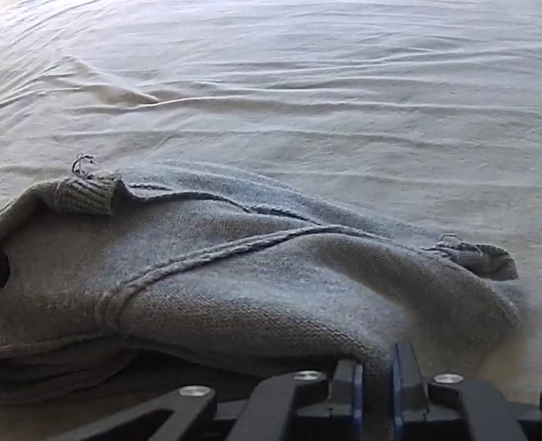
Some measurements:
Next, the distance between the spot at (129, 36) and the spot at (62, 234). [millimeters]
676 mm.
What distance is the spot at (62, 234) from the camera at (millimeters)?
200 mm.
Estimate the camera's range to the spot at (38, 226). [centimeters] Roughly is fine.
20 cm.
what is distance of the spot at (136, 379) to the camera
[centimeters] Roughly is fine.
21 cm.
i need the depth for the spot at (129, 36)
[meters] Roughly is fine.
0.79 m.
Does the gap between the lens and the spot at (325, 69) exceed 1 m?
No.
